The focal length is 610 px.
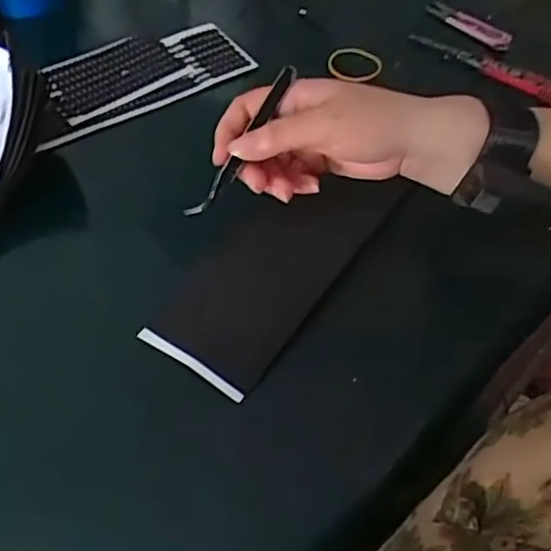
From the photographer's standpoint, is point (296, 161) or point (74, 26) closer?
point (296, 161)

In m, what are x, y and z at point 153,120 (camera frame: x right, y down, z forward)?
(-0.108, -0.136, 0.542)

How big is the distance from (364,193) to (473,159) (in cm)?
8.3

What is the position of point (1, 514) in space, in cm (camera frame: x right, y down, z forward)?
(-17.4, 15.1, 36.8)

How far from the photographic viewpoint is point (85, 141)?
523mm

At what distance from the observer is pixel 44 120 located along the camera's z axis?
0.500 m

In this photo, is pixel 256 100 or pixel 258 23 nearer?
pixel 256 100

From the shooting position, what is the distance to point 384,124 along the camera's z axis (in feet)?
1.306

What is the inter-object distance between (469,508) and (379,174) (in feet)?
0.736

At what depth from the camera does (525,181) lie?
399mm

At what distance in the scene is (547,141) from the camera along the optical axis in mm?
414

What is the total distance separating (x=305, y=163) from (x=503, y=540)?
27.3 cm

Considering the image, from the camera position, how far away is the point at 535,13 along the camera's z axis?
0.720 metres

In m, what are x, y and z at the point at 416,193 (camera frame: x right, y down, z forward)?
(0.103, -0.060, 0.456)

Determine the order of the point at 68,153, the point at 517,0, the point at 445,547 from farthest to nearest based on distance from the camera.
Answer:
the point at 517,0
the point at 68,153
the point at 445,547

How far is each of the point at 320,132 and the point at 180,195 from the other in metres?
0.216

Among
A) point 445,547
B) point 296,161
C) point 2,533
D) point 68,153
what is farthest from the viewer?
point 68,153

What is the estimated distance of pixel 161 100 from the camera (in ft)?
1.788

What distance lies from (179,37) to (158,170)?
0.436ft

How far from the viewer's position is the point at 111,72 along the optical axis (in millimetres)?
556

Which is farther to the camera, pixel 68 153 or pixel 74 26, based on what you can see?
pixel 74 26

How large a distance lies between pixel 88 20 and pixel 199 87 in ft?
0.628

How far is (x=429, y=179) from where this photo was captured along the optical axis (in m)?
0.430
